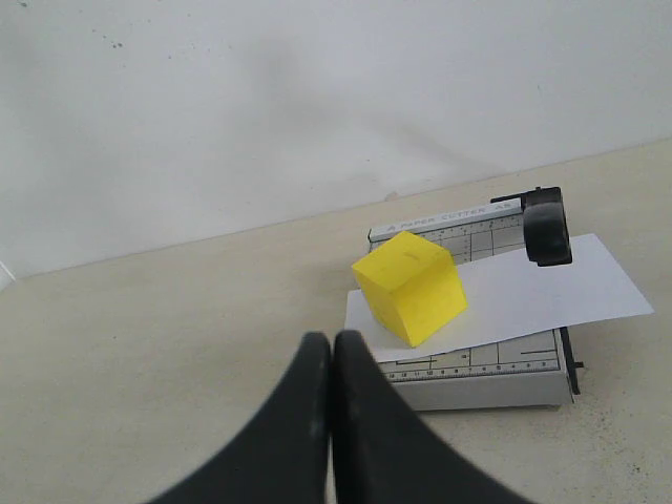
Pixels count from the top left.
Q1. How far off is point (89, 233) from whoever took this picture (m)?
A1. Looks like 0.932 m.

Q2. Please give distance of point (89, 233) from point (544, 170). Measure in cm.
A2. I'd say 75.8 cm.

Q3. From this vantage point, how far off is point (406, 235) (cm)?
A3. That's 44.7 cm.

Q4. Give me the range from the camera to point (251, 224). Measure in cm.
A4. Point (251, 224) sits about 82.5 cm away.

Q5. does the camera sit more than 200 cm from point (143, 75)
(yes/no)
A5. no

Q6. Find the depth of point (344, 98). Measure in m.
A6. 0.661 m from the camera.

